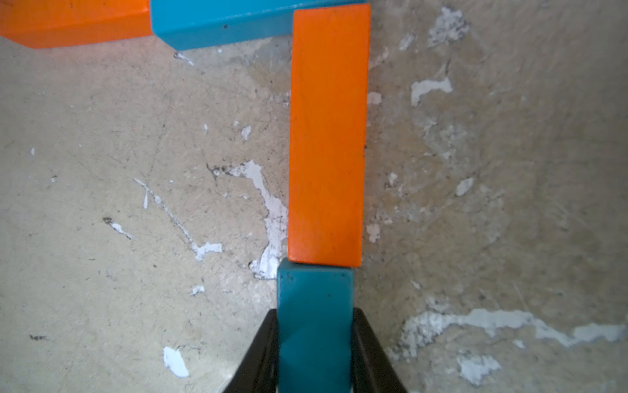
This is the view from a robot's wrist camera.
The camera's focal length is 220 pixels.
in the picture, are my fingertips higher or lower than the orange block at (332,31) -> In the picture, the fingertips appear lower than the orange block at (332,31).
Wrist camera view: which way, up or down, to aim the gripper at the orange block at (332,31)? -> Move up in the image.
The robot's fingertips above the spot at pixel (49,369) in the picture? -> Yes.
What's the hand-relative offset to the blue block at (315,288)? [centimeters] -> The move is 0.1 centimetres to the right, 2.1 centimetres up and 0.2 centimetres back.
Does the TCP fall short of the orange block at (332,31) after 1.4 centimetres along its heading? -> Yes
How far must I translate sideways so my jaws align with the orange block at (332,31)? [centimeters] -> Around 0.7 centimetres to the right.
